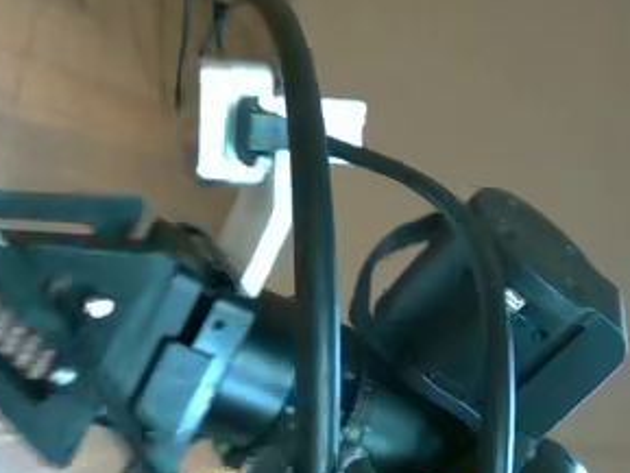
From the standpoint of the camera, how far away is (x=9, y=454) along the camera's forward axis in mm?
591

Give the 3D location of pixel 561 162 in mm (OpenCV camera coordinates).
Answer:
(294, -88, 841)

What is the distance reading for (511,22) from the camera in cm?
86.9

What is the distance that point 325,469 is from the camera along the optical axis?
84mm

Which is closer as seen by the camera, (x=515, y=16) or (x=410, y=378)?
(x=410, y=378)

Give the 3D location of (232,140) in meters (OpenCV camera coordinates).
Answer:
(-0.026, -0.030, 0.223)

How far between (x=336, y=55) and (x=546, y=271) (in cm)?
77.7

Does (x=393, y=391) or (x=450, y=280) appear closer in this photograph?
(x=450, y=280)

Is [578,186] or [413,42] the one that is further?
[413,42]

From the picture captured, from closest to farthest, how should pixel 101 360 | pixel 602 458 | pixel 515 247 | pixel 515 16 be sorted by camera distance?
pixel 101 360
pixel 515 247
pixel 602 458
pixel 515 16

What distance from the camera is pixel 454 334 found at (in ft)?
0.76

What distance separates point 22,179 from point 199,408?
1.365 ft

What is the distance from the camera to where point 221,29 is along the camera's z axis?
2.653ft

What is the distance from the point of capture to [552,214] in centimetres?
84.0

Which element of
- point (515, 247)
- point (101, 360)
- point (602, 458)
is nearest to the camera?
point (101, 360)

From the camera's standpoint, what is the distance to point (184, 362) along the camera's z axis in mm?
203

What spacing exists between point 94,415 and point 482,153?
747 mm

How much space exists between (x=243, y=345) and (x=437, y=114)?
0.72 m

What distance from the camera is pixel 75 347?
0.20m

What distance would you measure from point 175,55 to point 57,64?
0.578 feet

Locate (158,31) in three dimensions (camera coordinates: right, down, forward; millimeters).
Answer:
(-155, -203, 699)

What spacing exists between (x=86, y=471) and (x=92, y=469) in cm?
1.1

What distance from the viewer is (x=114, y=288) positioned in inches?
7.69
